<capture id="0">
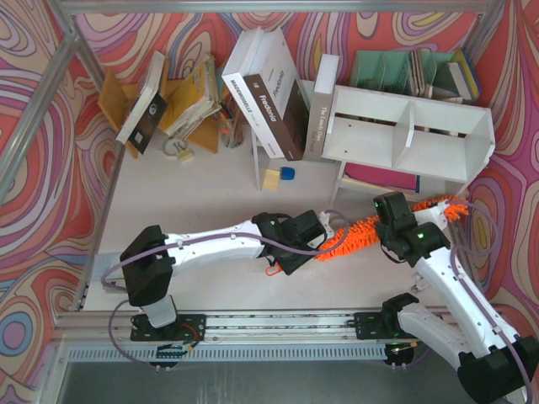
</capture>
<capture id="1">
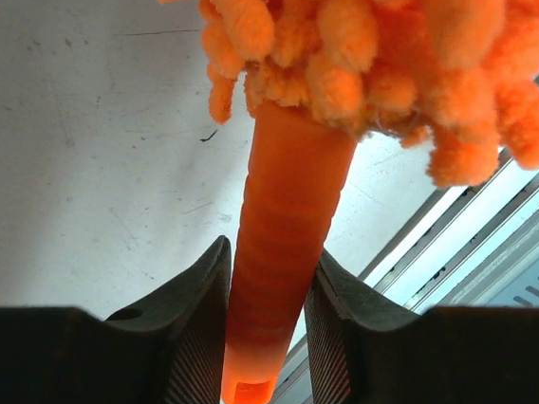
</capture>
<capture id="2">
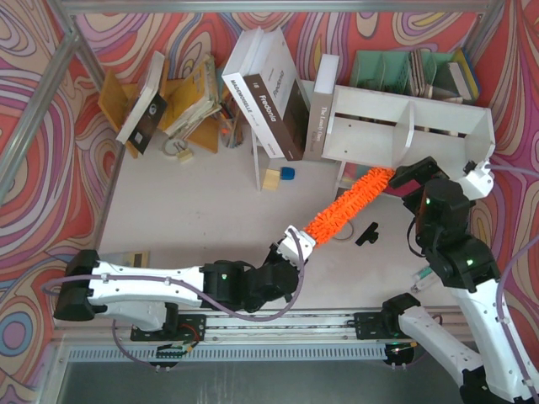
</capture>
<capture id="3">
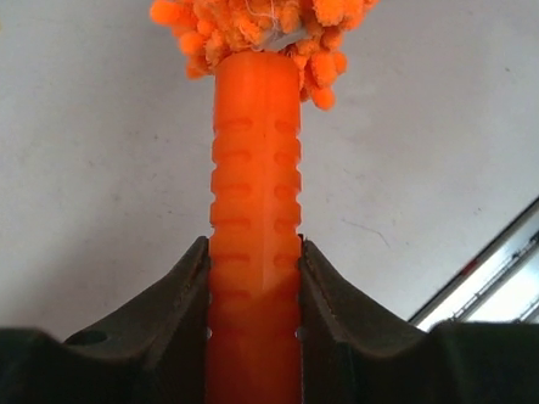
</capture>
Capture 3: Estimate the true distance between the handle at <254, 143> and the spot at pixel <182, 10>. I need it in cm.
4.9 cm.
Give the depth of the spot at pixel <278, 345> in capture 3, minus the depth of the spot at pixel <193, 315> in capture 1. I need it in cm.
4.7 cm.
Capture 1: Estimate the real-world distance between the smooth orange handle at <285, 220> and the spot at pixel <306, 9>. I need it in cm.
5.2 cm.
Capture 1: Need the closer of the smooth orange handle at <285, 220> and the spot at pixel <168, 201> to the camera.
The smooth orange handle at <285, 220>.
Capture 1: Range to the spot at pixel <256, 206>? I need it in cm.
10.4 cm.
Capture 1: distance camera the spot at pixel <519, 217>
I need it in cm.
23.7 cm.
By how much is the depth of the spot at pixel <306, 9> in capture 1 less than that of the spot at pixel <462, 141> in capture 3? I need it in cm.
27.0 cm.
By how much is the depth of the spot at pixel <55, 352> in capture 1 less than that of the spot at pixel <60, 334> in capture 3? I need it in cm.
30.6 cm.
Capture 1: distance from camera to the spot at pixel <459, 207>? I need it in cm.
23.5 cm.
